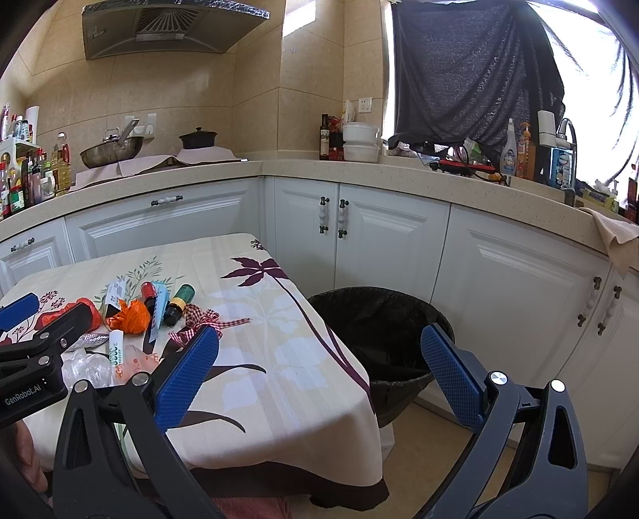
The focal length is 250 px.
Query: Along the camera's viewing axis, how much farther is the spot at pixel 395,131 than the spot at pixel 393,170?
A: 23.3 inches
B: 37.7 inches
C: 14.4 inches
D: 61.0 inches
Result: A
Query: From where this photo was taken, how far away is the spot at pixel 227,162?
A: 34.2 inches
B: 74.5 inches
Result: A
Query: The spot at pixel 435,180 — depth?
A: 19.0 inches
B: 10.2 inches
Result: A
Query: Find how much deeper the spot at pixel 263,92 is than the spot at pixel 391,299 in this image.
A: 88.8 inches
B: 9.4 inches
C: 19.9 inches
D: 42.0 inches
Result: C
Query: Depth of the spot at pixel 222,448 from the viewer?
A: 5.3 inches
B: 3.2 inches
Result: A
